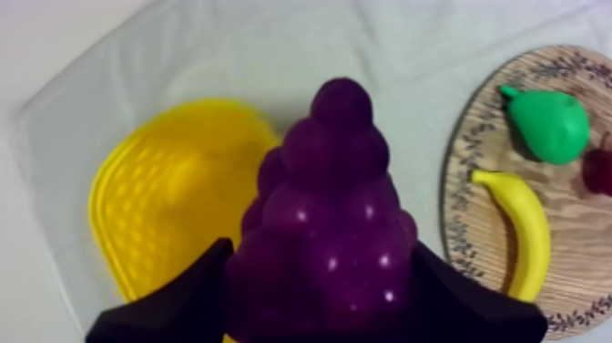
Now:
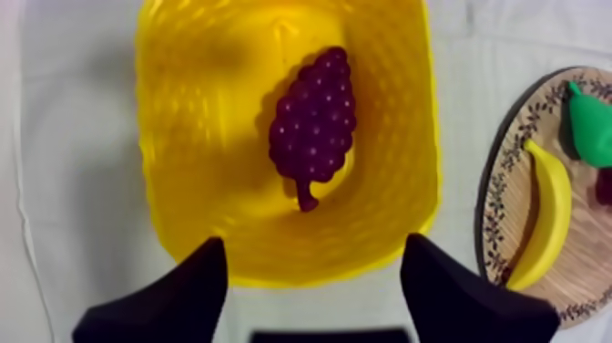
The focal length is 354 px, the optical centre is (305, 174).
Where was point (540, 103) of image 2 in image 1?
[476, 126]
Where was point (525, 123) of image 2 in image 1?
[466, 155]
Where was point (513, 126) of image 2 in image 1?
[452, 165]
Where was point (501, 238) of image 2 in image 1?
[480, 274]
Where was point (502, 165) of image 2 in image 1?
[454, 208]
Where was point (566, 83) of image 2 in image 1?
[499, 89]
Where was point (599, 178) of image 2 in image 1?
[584, 164]
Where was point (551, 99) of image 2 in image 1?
[488, 115]
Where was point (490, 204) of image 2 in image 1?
[455, 249]
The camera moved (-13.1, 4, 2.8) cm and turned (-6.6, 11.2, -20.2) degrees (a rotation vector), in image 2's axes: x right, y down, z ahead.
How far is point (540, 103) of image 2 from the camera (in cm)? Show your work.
In image 1: (476, 126)
Lens distortion: too large to triangulate
Depth by eye ≈ 30.3 cm
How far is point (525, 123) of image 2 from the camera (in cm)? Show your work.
In image 1: (466, 155)
Lens distortion: too large to triangulate
Depth by eye ≈ 30.7 cm
